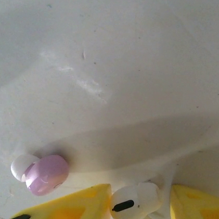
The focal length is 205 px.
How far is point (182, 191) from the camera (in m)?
0.08
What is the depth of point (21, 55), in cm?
7.6
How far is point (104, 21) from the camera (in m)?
0.07
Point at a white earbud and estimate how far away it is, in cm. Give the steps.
Location: (131, 203)
Endpoints: (110, 211), (156, 209)
Apparent size = sqrt((156 - 110)^2 + (211 - 209)^2) = 46 px
True size: about 1.9 cm
Depth = focal length * true size / apparent size = 205 * 1.9 / 46 = 8.5 cm
